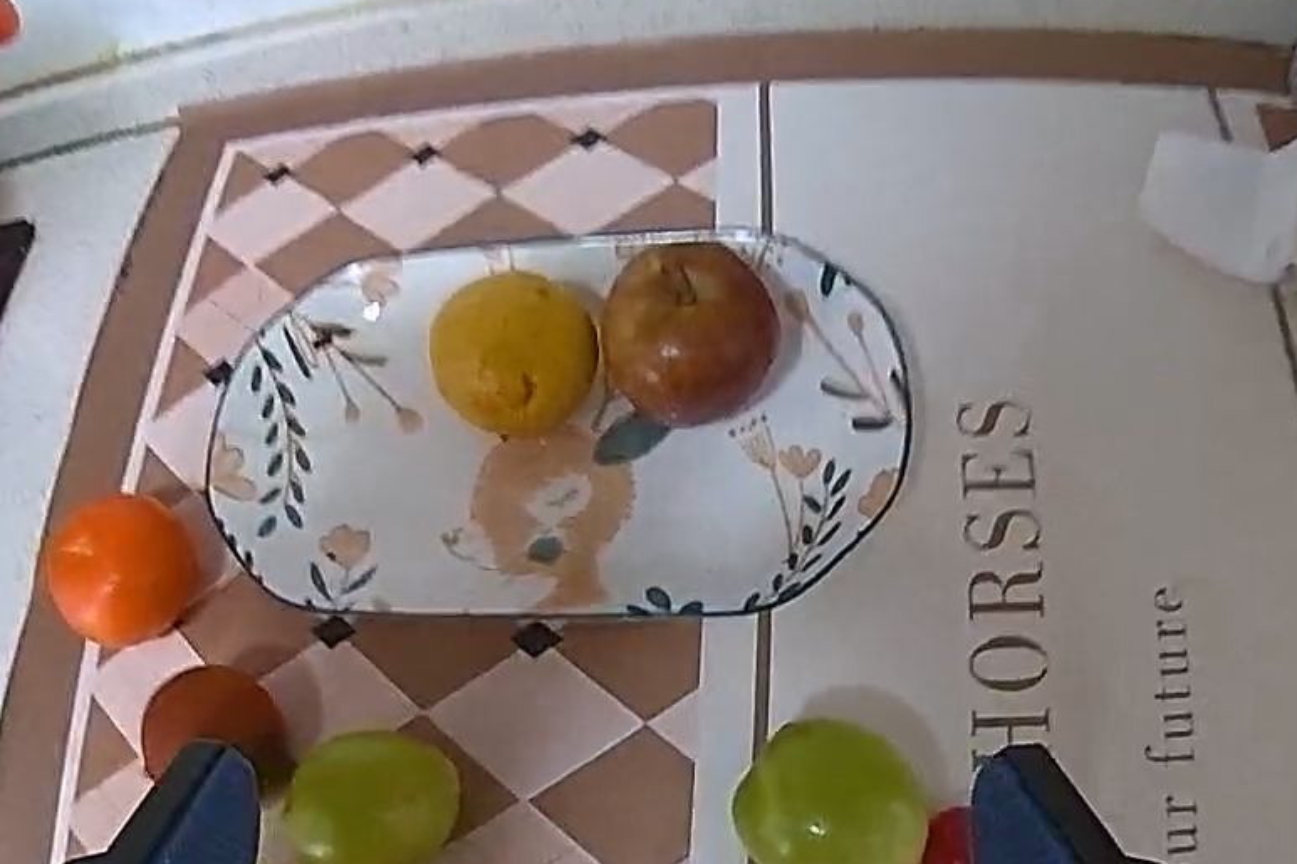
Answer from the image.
To describe the brownish apple compared to the floral plate seen at (351, 490) in real life, which word is inaccurate, bigger or smaller?
Options: smaller | bigger

bigger

If one were laid flat on top of the other, which could completely hide the other from above, the brownish apple or the floral plate seen at (351, 490)?
Options: the floral plate | the brownish apple

the floral plate

